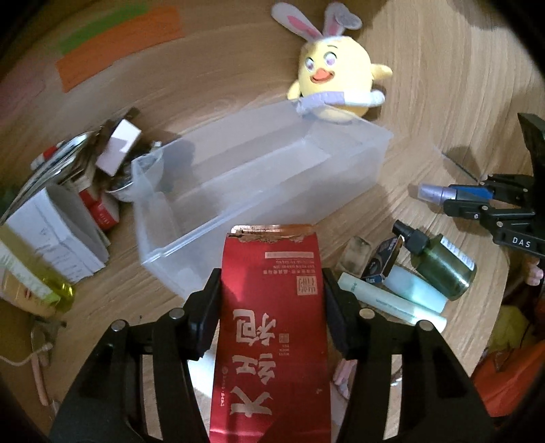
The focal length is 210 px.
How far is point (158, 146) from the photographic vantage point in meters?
0.259

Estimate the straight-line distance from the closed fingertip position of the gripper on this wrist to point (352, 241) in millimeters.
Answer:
92

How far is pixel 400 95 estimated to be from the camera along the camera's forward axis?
0.301 meters

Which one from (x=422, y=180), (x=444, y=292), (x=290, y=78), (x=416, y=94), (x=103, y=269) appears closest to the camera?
(x=444, y=292)

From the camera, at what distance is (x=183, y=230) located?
0.225 meters

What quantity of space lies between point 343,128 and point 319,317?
0.240 m

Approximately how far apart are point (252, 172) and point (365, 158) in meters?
0.154

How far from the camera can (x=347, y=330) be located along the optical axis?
0.069m

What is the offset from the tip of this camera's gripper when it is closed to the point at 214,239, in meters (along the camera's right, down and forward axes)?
(-0.038, -0.022, 0.006)

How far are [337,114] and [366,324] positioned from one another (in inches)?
10.03

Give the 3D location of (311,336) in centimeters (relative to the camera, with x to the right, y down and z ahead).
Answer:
(1.8, 5.3, 8.4)

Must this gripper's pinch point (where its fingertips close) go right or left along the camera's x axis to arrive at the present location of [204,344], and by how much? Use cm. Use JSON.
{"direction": "left", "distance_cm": 2.6}

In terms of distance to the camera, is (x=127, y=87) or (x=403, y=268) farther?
(x=127, y=87)

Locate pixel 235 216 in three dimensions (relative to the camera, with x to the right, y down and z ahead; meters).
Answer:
(-0.024, -0.002, 0.133)

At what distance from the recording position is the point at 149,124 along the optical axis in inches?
10.81

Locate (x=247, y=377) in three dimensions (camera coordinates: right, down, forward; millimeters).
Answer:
(-11, 68, 72)

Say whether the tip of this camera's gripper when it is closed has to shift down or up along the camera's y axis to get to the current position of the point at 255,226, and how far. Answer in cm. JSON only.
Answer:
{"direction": "up", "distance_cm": 3.1}

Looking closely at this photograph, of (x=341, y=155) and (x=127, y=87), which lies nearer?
(x=341, y=155)

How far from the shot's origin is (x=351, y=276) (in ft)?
0.517

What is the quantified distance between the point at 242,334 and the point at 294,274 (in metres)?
0.039

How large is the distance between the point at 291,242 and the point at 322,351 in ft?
0.199

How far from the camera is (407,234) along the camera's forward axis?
0.160 meters

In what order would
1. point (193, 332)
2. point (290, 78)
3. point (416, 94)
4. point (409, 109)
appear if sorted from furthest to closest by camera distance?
point (290, 78) → point (409, 109) → point (416, 94) → point (193, 332)

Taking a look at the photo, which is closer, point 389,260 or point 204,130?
point 389,260

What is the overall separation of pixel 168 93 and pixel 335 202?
11.95 inches

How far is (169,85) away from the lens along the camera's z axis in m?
0.255

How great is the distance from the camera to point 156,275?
0.120 m
